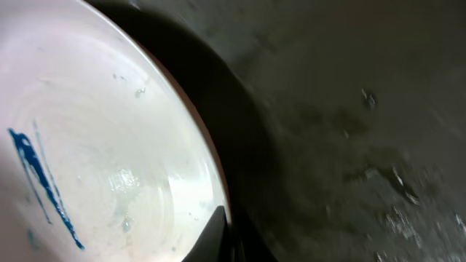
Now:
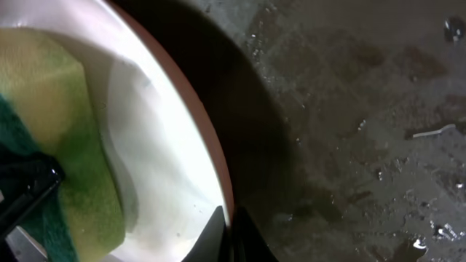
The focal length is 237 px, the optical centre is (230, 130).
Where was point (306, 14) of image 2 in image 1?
[261, 79]
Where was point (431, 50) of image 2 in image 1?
[355, 112]
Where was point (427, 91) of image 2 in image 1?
[356, 142]
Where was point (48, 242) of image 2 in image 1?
out of view
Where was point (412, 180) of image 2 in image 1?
[352, 214]
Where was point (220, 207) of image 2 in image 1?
on the gripper
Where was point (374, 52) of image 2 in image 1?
[314, 110]
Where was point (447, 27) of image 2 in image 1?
[364, 96]
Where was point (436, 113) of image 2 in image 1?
[364, 160]
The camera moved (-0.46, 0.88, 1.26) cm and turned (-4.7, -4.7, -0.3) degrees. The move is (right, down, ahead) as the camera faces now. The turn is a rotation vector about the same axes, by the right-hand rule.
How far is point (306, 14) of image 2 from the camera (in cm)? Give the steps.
In image 1: (261, 79)
Lens distortion: small
Corrected for the turn = (261, 79) rotated by (4.7, 4.7, 0.3) degrees = (282, 58)
Shift in y = 58 - 14 = 44 px
Pixels from centre = 58 - 130 = -72 px
Depth = (focal length * move down - pixels from centre * move ahead) / shift = (237 * 0.88 - (-72) * 1.26) / 44 = (208.56 - (-90.72)) / 44 = 299.28 / 44 = 6.8 cm
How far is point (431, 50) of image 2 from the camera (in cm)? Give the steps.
In image 1: (355, 112)
Lens distortion: small
Corrected for the turn = (355, 112) rotated by (4.7, 4.7, 0.3) degrees = (383, 92)
Shift in x = 383 - 431 = -48 px
Pixels from centre = 383 - 230 = 153 px
Depth = (focal length * move right - pixels from centre * move ahead) / shift = (237 * (-0.46) - 153 * 1.26) / (-48) = (-109.02 - 192.78) / (-48) = -301.8 / (-48) = 6.3 cm
